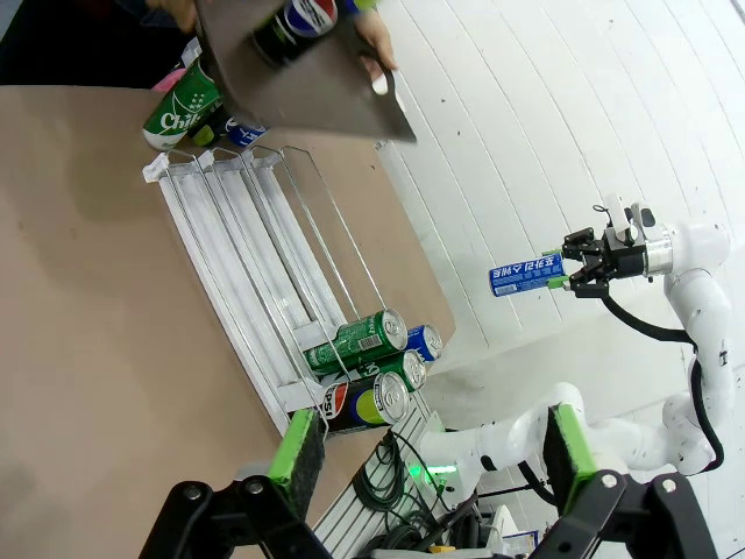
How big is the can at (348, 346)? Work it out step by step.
True size ≈ 13.2 cm
Endpoints: (308, 362), (405, 325)
Apparent size = √((405 − 308)² + (362 − 325)²) = 104 px
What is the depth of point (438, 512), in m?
0.910
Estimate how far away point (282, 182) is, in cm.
65.1
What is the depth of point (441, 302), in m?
1.033
